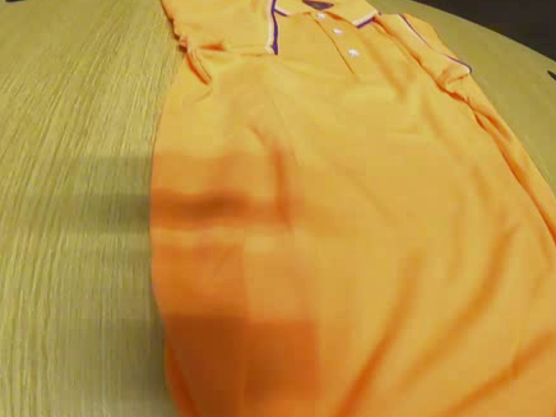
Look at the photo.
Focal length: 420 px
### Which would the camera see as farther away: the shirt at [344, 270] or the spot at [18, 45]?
spot at [18, 45]

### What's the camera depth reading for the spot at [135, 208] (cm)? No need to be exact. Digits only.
19

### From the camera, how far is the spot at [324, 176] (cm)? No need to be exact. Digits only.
23

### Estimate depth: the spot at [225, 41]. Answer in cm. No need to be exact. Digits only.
31

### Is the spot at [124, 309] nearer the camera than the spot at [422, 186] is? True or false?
true

